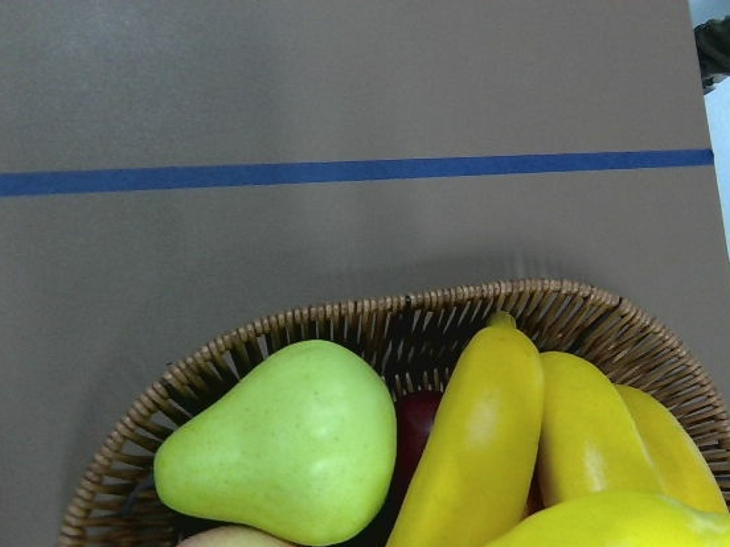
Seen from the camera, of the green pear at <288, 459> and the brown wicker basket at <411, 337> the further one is the brown wicker basket.
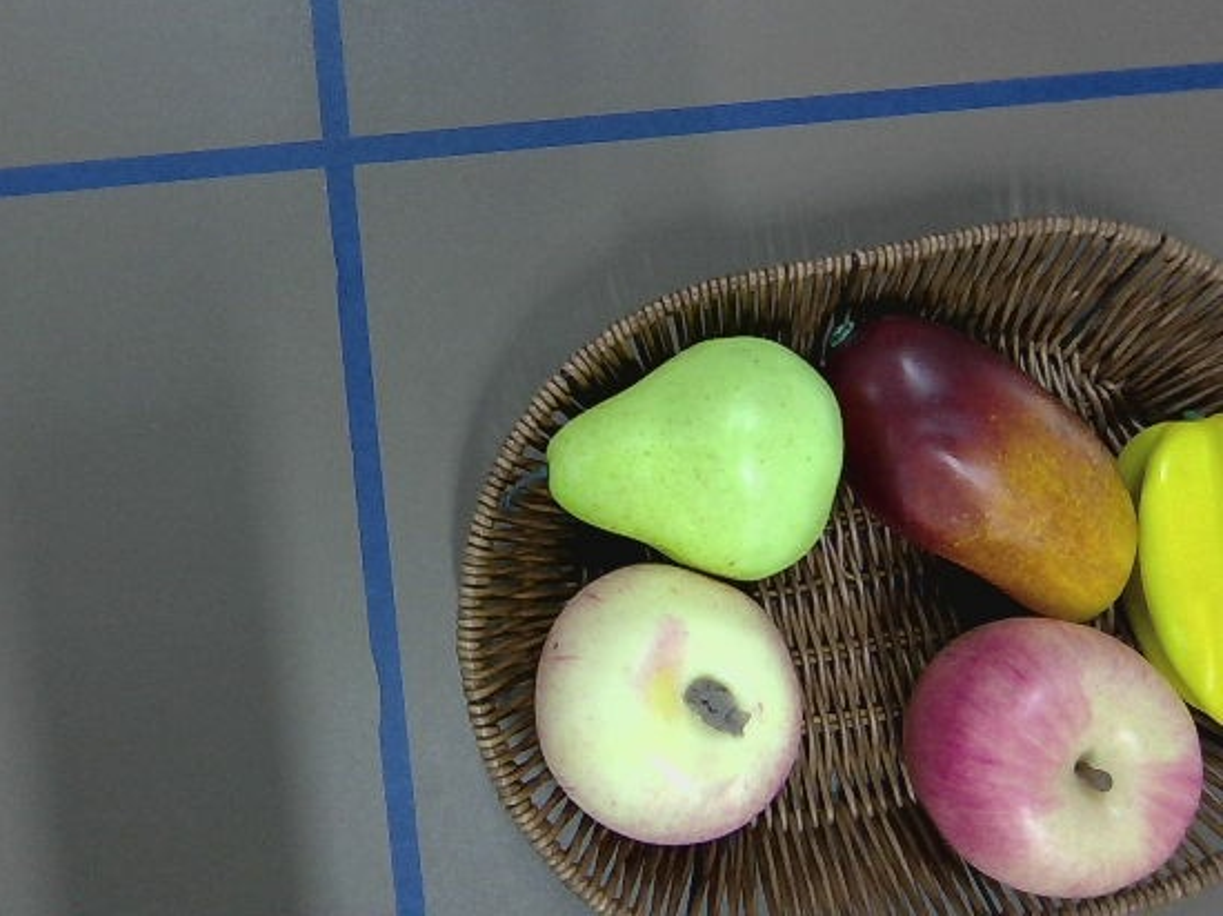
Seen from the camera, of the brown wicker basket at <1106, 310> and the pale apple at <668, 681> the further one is the brown wicker basket.
